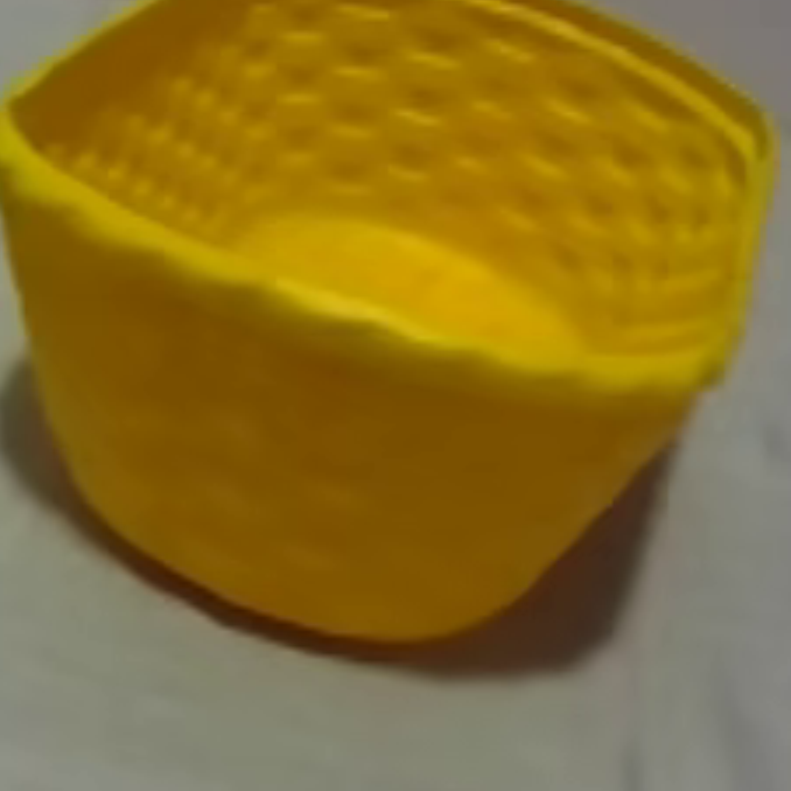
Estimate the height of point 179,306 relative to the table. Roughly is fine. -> Its height is 10 centimeters.
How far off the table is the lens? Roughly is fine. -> It's 26 centimeters up.
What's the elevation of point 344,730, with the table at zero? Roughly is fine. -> Its height is 0 centimeters.
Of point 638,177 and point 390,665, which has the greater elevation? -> Point 638,177 is higher.
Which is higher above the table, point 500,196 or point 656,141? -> It's point 656,141.
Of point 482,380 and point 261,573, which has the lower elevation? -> It's point 261,573.
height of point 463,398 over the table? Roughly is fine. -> Its height is 10 centimeters.
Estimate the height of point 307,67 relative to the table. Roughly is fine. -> It's 6 centimeters up.
